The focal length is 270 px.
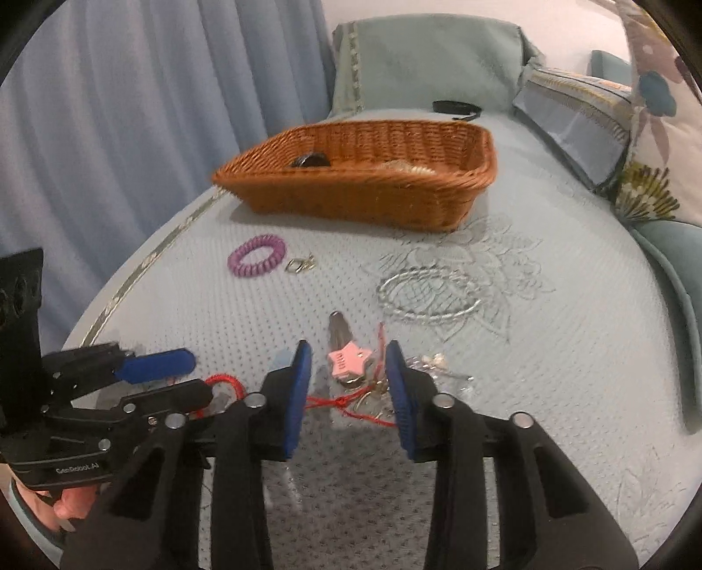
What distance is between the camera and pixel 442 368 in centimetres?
13.7

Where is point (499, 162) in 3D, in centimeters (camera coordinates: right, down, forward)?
(22.5, -18.5, 33.5)

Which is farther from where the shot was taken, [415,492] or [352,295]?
[352,295]

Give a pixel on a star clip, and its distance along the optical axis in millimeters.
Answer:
(348, 361), 137 millimeters

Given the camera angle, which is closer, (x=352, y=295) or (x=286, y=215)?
(x=352, y=295)

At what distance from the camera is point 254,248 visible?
0.811 feet

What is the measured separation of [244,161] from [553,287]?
0.35m

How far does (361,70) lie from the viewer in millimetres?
851

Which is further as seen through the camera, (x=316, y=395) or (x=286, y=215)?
(x=286, y=215)

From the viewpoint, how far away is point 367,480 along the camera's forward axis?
10.2 centimetres

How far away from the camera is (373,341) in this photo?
6.19 inches

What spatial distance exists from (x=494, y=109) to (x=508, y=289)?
0.98 metres

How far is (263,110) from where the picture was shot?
2.314 feet

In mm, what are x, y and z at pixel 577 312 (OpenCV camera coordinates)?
(163, 20, 142)

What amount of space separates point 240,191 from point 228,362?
0.604ft

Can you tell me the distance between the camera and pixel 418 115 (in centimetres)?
72.2

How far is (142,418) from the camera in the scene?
3.55 inches
